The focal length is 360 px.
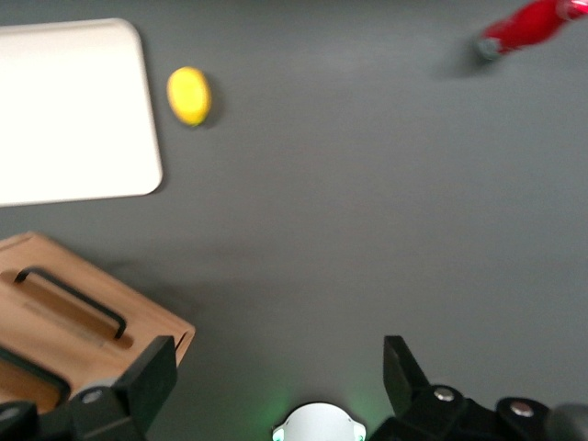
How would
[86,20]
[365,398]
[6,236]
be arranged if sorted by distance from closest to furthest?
1. [86,20]
2. [6,236]
3. [365,398]

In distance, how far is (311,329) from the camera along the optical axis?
67.7 centimetres

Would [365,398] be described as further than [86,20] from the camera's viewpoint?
Yes

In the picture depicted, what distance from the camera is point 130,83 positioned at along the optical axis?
0.56 m

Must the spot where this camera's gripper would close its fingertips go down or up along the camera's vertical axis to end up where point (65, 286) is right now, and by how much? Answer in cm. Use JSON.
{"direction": "down", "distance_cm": 4.3}

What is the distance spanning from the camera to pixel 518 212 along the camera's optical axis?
2.041 ft

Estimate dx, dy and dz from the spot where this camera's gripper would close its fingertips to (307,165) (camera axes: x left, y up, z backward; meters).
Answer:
(-0.025, 0.146, -0.443)

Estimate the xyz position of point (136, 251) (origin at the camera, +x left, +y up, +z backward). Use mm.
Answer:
(291, -55, -633)

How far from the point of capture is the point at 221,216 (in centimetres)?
61.8

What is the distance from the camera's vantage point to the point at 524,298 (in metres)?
0.67

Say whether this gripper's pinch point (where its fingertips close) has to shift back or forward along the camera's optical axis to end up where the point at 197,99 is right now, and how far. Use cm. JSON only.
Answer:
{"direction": "forward", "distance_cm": 37.8}

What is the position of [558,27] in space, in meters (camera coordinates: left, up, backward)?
(-0.316, 0.236, -0.427)

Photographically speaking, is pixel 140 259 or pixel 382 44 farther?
pixel 140 259

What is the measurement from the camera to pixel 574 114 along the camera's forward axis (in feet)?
1.91

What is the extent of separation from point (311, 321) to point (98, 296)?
0.37 m

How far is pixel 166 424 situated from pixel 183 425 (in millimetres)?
35

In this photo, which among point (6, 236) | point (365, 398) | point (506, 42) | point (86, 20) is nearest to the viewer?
point (506, 42)

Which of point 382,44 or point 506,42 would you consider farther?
point 382,44

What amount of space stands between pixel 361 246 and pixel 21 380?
50.4 centimetres

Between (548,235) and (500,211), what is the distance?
0.10 m

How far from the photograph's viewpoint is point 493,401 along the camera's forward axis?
0.73 metres

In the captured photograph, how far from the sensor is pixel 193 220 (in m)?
0.62

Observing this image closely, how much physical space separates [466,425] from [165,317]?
639 millimetres

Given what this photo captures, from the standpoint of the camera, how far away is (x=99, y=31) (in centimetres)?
54.0

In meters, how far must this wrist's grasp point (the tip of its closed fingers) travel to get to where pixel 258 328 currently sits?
0.55

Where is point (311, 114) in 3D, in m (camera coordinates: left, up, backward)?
(-0.022, 0.174, -0.577)

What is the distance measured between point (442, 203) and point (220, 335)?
476 millimetres
